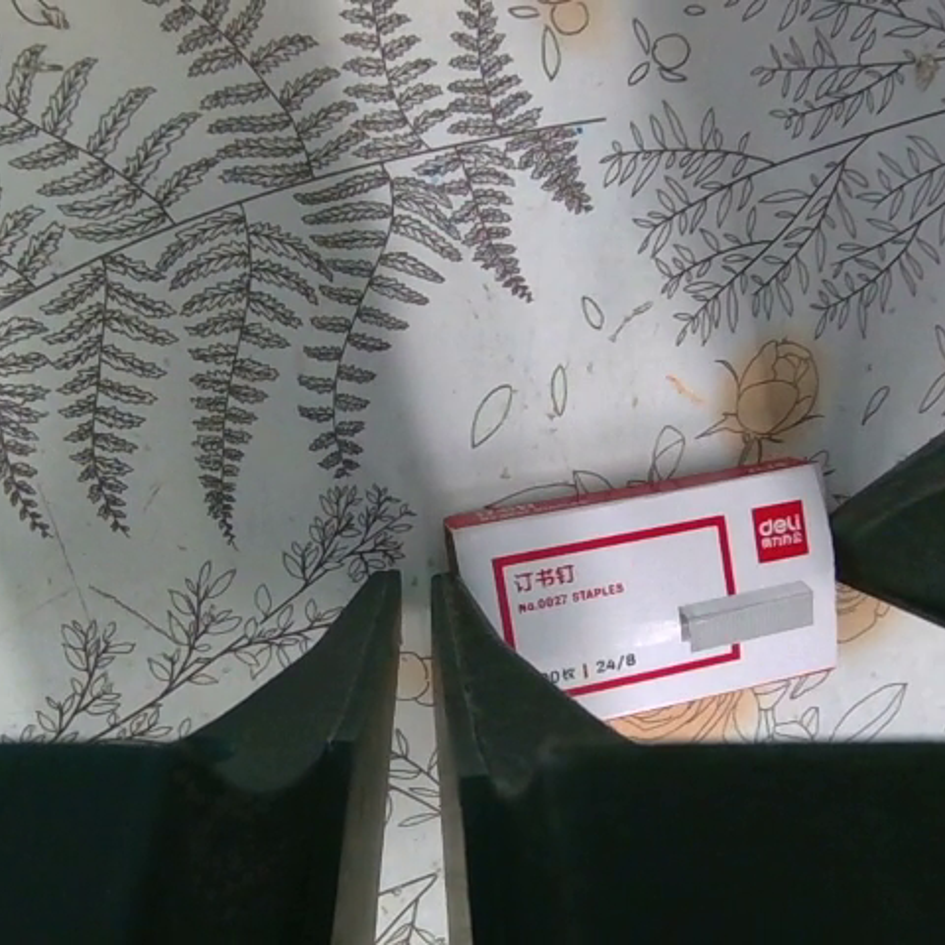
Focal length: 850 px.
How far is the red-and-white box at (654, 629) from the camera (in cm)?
15.2
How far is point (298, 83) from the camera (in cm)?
14.0
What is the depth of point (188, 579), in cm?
14.6
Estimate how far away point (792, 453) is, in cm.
16.2
